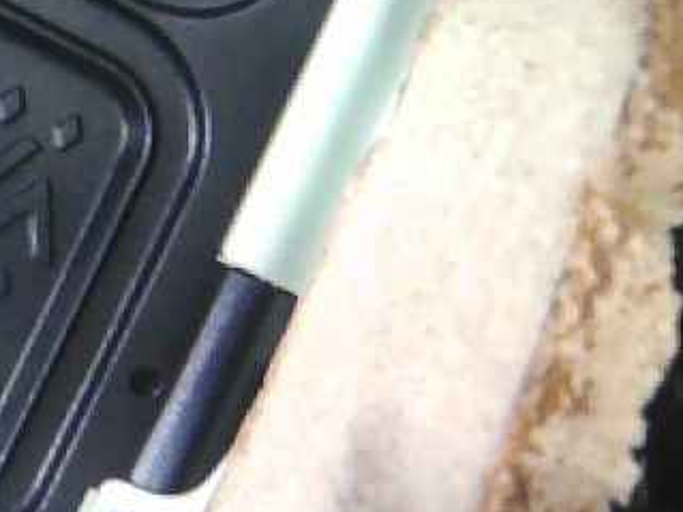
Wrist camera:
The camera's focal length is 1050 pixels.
How far back from the lens is pixel (401, 440) (centimetres)? Digits only.
Answer: 12.7
Could you work out the distance between pixel (125, 399) and pixel (247, 465) (centimetres)? Digits only.
Answer: 4.5
Can you tell me whether pixel (395, 63) or pixel (517, 249) is closer to the camera?
Answer: pixel (517, 249)
Which one is closer up, pixel (247, 465) or pixel (577, 193)?
Answer: pixel (577, 193)
From the camera, how far is pixel (262, 442) (centimetres)? Digits only.
Answer: 18.6
